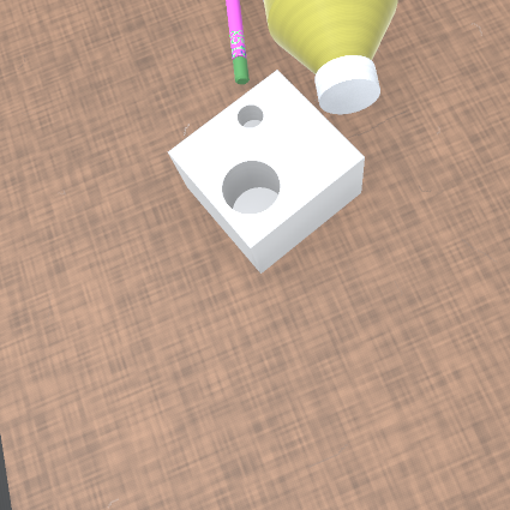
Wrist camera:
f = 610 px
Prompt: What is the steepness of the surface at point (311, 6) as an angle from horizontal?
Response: 42 deg

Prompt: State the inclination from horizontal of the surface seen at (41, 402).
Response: 0 deg

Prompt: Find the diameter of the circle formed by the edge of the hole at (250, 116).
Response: 0.5 inches

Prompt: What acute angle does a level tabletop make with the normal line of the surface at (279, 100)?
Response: 90 deg

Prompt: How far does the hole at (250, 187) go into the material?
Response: 1.2 inches

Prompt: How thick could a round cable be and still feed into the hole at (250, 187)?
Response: 1.0 inches

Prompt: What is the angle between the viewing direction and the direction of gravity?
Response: 19 deg

